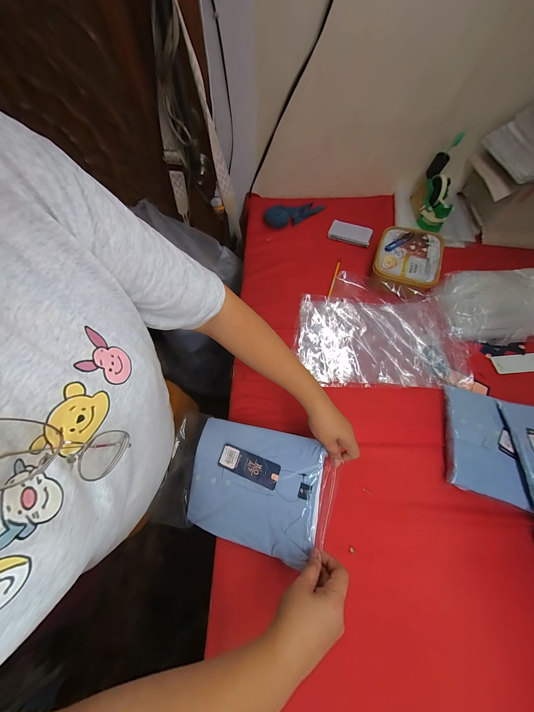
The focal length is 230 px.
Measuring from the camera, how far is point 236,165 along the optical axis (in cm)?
84.4

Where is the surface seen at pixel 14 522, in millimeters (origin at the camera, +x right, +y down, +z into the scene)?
(-168, 111, 151)

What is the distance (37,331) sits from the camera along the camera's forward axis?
166 mm

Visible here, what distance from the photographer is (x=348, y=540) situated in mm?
429

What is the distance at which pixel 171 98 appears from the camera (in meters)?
0.517

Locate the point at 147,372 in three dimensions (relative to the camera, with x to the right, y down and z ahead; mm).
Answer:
(-137, 19, 261)

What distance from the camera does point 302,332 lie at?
61.7cm

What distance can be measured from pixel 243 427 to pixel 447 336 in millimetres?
544

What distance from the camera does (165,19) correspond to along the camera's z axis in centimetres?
42.3

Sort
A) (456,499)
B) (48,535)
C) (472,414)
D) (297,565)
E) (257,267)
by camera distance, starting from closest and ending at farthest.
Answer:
(48,535), (297,565), (456,499), (472,414), (257,267)

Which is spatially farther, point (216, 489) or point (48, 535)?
point (216, 489)

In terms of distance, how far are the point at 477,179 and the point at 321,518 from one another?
1149 millimetres

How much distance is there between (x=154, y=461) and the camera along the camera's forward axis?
34.3 centimetres

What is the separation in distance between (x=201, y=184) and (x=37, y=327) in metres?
0.741

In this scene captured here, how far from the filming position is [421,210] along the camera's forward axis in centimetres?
74.1

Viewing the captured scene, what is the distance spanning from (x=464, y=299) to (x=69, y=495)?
2.753ft

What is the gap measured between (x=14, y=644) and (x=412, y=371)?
693 millimetres

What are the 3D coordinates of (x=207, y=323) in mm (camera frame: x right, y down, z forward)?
(-90, -49, 342)

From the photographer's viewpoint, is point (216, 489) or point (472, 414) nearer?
point (216, 489)

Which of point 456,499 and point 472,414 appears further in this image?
point 472,414

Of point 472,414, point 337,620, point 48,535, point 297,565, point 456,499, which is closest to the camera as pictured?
point 48,535

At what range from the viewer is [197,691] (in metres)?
0.225

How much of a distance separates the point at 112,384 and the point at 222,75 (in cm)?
80.9
